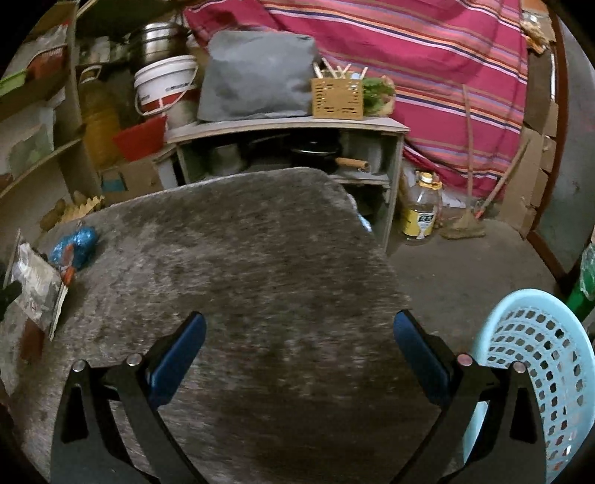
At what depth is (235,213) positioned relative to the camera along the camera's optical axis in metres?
0.298

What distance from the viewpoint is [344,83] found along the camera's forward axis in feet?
1.748

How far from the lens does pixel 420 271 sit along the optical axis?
85.5 centimetres

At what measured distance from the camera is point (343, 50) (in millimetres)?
690

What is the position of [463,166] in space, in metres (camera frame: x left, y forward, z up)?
(-0.883, 0.945, 0.420)

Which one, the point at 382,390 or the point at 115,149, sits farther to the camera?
the point at 115,149

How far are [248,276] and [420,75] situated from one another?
3.680 feet

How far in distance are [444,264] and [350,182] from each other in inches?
22.72

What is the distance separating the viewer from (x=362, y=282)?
0.636 feet

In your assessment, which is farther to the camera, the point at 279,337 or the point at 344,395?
the point at 279,337

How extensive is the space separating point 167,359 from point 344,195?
0.322 metres

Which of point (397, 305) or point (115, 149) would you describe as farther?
point (115, 149)

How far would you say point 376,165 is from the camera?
691 millimetres

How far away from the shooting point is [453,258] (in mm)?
892

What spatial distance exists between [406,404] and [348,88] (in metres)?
0.706

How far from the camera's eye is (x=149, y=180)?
58.6 centimetres

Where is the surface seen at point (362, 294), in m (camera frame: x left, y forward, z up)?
(-0.053, 0.183, -0.041)

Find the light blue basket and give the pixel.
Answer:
(536, 357)
